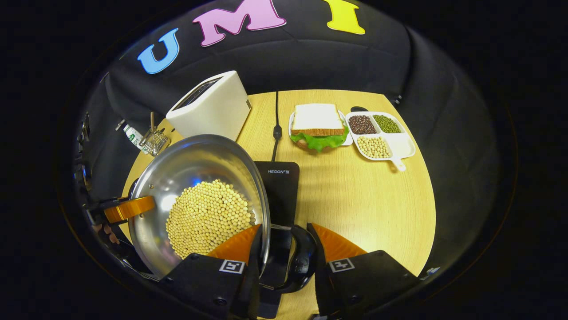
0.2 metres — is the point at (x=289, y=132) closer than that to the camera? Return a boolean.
False
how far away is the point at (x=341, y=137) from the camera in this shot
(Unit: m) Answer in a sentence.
The camera sees the point at (x=341, y=137) at a depth of 0.242 metres.
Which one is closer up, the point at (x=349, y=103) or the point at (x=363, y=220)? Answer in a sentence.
The nearer to the camera, of the point at (x=349, y=103) and the point at (x=363, y=220), is the point at (x=363, y=220).
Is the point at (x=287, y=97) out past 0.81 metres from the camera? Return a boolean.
False
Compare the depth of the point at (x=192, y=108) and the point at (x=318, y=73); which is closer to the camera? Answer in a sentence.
The point at (x=192, y=108) and the point at (x=318, y=73) differ in depth, and the closer of them is the point at (x=192, y=108).
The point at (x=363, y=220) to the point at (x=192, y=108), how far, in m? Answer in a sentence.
The real-world distance between the point at (x=363, y=220) and the point at (x=192, y=108) is approximately 0.371 metres.
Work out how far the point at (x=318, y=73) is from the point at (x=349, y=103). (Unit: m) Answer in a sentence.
In the real scene, the point at (x=318, y=73) and the point at (x=349, y=103) are separated by 0.279 metres, point to point.
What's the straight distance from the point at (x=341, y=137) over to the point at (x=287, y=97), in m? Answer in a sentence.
Measured in 3D, the distance from the point at (x=341, y=137) to the point at (x=287, y=97) is 0.286 metres.
